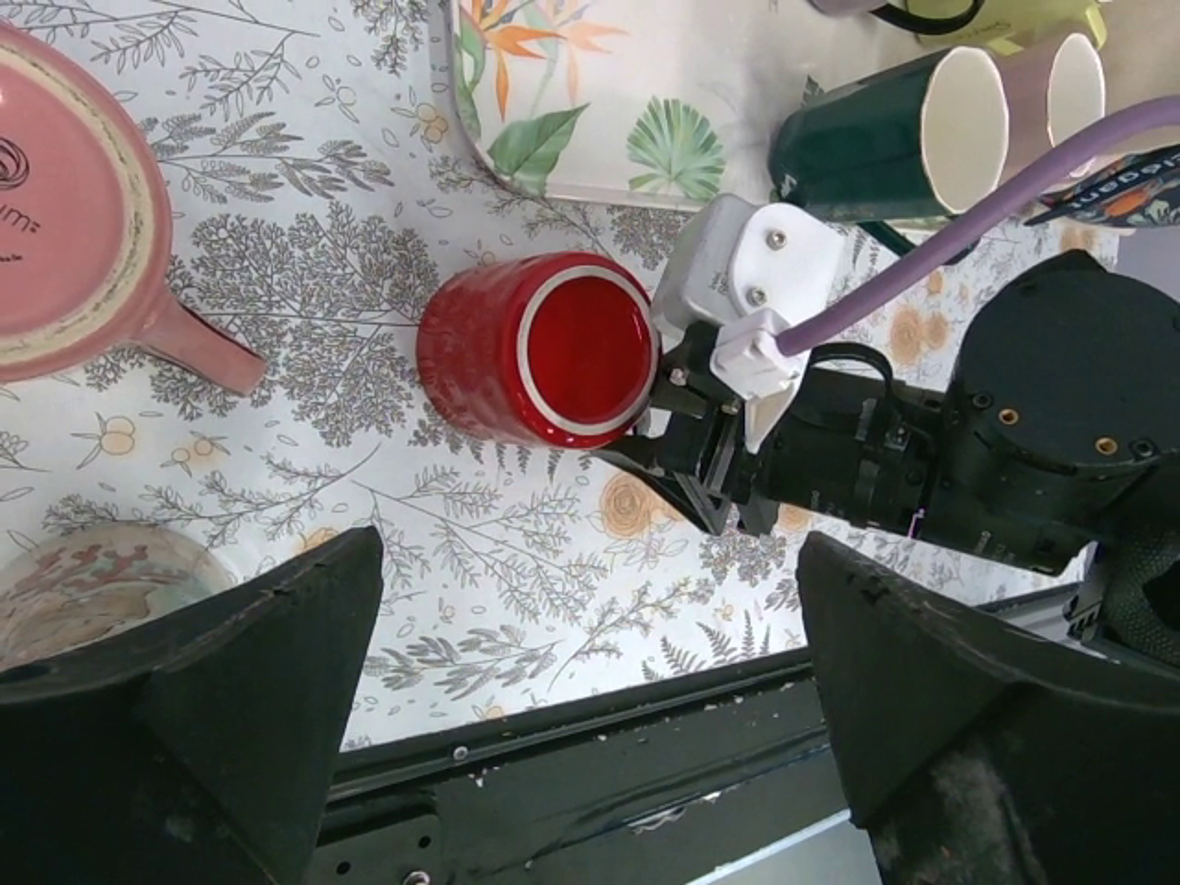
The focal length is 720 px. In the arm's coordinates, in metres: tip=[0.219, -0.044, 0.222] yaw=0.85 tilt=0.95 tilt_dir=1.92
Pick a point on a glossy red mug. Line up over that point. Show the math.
Glossy red mug: at (539, 349)
Where the gripper would land: (326, 460)
Error right in the image ≈ 0.061 m
Error up in the image ≈ 0.048 m
Image right, in the arm's axes = (cos(yaw), sin(yaw)) = (cos(0.85), sin(0.85)) = (0.660, 0.751)
Image up, in the arm's axes = (-sin(yaw), cos(yaw)) = (-0.751, 0.660)
Move = error right × image right + error up × image up = 0.061 × (0.660, 0.751) + 0.048 × (-0.751, 0.660) = (0.004, 0.077) m
New position = tip + move = (0.219, -0.044) + (0.004, 0.077) = (0.223, 0.033) m
Length of the move = √(0.004² + 0.077²) = 0.077 m
Lined up to begin with (within 0.02 m)? 0.077 ≥ 0.02, so no
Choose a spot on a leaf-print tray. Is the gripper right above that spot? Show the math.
Leaf-print tray: at (653, 102)
Where the gripper would land: (326, 460)
Error right in the image ≈ 0.176 m
Error up in the image ≈ 0.194 m
Image right, in the arm's axes = (cos(yaw), sin(yaw)) = (cos(0.85), sin(0.85)) = (0.660, 0.751)
Image up, in the arm's axes = (-sin(yaw), cos(yaw)) = (-0.751, 0.660)
Move = error right × image right + error up × image up = 0.176 × (0.660, 0.751) + 0.194 × (-0.751, 0.660) = (-0.030, 0.260) m
New position = tip + move = (0.219, -0.044) + (-0.030, 0.260) = (0.189, 0.216) m
Length of the move = √((-0.030)² + 0.260²) = 0.262 m
Lined up (within 0.02 m)? 0.262 ≥ 0.02, so no
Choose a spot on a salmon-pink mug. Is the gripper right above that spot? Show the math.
Salmon-pink mug: at (83, 198)
Where the gripper would land: (326, 460)
Error right in the image ≈ -0.086 m
Error up in the image ≈ 0.078 m
Image right, in the arm's axes = (cos(yaw), sin(yaw)) = (cos(0.85), sin(0.85)) = (0.660, 0.751)
Image up, in the arm's axes = (-sin(yaw), cos(yaw)) = (-0.751, 0.660)
Move = error right × image right + error up × image up = -0.086 × (0.660, 0.751) + 0.078 × (-0.751, 0.660) = (-0.115, -0.013) m
New position = tip + move = (0.219, -0.044) + (-0.115, -0.013) = (0.104, -0.057) m
Length of the move = √((-0.115)² + (-0.013)²) = 0.116 m
Lined up (within 0.02 m)? 0.116 ≥ 0.02, so no
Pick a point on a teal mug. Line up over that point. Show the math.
Teal mug: at (908, 142)
Where the gripper would land: (326, 460)
Error right in the image ≈ 0.258 m
Error up in the image ≈ 0.160 m
Image right, in the arm's axes = (cos(yaw), sin(yaw)) = (cos(0.85), sin(0.85)) = (0.660, 0.751)
Image up, in the arm's axes = (-sin(yaw), cos(yaw)) = (-0.751, 0.660)
Move = error right × image right + error up × image up = 0.258 × (0.660, 0.751) + 0.160 × (-0.751, 0.660) = (0.050, 0.299) m
New position = tip + move = (0.219, -0.044) + (0.050, 0.299) = (0.269, 0.255) m
Length of the move = √(0.050² + 0.299²) = 0.303 m
Lined up to begin with (within 0.02 m)? 0.303 ≥ 0.02, so no
